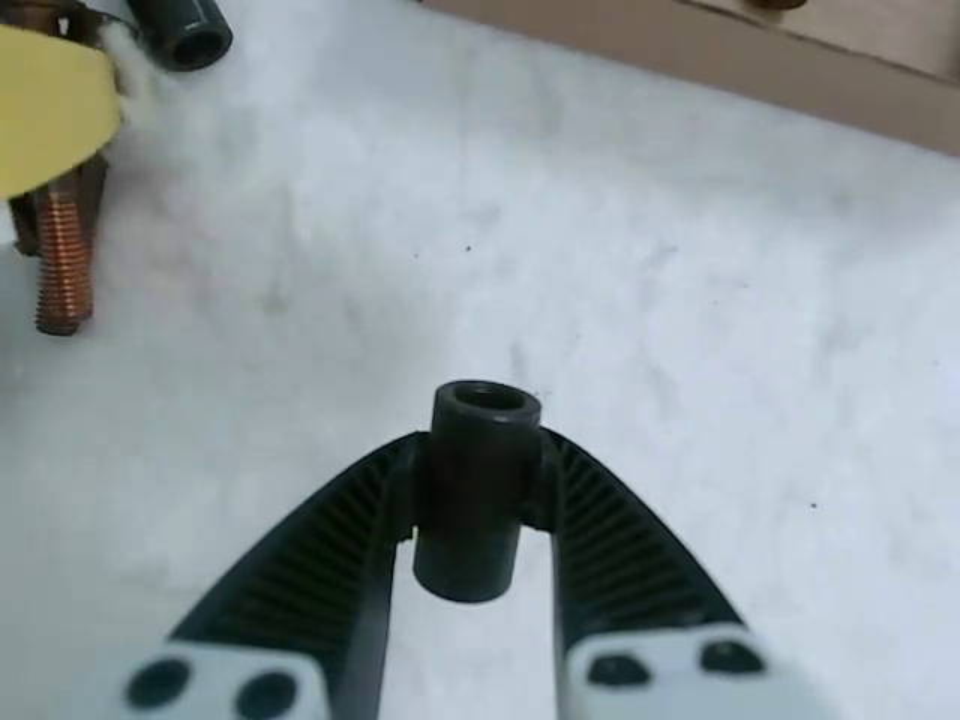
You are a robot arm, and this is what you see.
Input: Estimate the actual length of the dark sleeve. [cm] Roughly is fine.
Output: approx. 4 centimetres
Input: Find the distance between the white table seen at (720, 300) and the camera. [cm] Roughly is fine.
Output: approx. 17 centimetres
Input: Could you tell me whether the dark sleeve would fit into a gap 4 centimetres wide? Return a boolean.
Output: true
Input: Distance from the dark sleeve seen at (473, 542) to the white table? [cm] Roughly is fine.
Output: approx. 9 centimetres
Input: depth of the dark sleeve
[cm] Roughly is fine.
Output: approx. 12 centimetres
